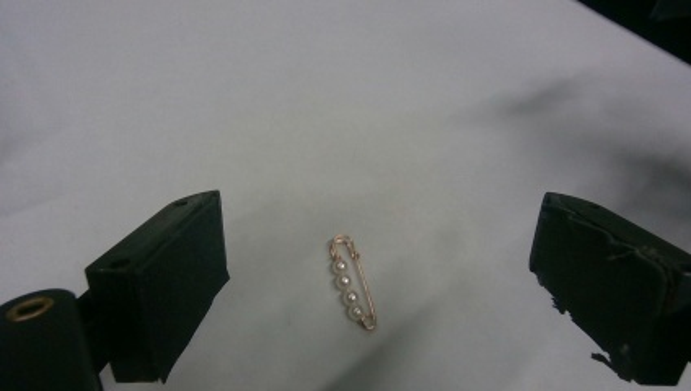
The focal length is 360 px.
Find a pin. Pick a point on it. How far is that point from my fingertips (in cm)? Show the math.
Where the fingertips would meet: at (375, 219), depth ≈ 11.4 cm
Pin: at (365, 318), depth ≈ 13.1 cm
Ahead = object depth − fingertip depth = 13.1 − 11.4 = 1.7 cm
Right of the fingertips ≈ -0.2 cm
Down from the fingertips ≈ 3.8 cm
Total distance = √(ahead² + right² + down²) = √(1.7² + (-0.2)² + 3.8²) = 4.2 cm
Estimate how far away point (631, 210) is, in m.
0.195
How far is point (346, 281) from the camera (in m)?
0.137
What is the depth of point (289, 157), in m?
0.169
